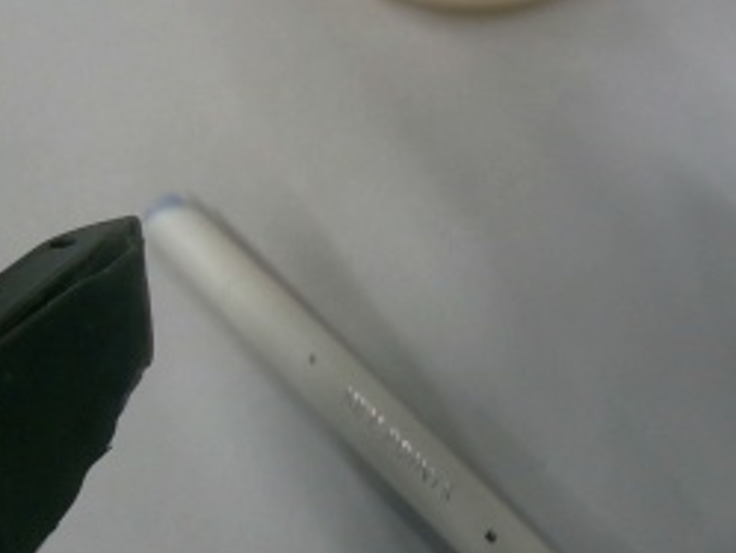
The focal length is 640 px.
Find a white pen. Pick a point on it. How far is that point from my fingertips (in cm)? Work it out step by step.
Where the fingertips would meet: at (445, 255), depth ≈ 11.2 cm
White pen: at (433, 480), depth ≈ 13.3 cm
Ahead = object depth - fingertip depth = 13.3 - 11.2 = 2.1 cm
Right of the fingertips ≈ -0.1 cm
Down from the fingertips ≈ 4.8 cm
Distance = √(ahead² + right² + down²) = √(2.1² + (-0.1)² + 4.8²) = 5.2 cm
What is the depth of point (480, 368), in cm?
14.1
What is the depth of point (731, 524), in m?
0.128
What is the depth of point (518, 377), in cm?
14.0
